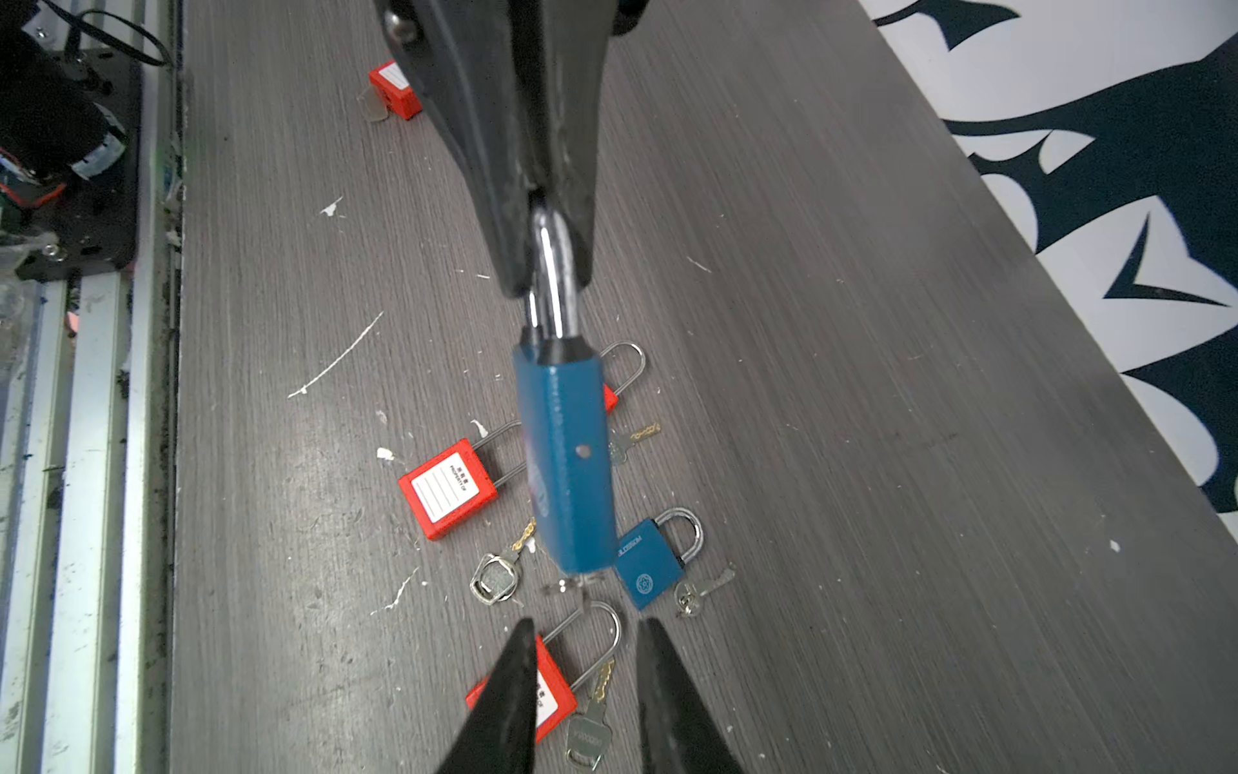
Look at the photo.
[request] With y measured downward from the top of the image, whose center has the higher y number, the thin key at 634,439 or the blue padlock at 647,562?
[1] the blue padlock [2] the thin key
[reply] 1
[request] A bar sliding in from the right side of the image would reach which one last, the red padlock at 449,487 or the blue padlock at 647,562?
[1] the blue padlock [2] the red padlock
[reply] 2
